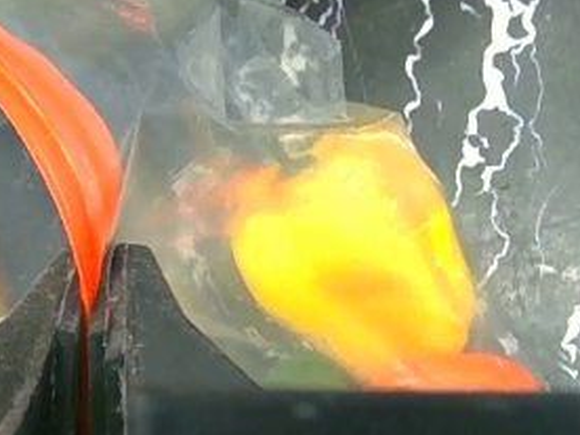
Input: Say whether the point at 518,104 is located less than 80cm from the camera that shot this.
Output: Yes.
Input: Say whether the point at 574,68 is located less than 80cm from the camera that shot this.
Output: Yes.
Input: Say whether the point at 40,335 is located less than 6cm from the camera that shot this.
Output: No.
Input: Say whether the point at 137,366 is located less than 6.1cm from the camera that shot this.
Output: No.
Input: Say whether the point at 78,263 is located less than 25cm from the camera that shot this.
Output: Yes.
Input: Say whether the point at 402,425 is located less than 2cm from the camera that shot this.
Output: No.
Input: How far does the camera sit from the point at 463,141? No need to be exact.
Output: About 44cm.
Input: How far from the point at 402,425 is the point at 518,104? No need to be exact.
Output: Around 42cm.
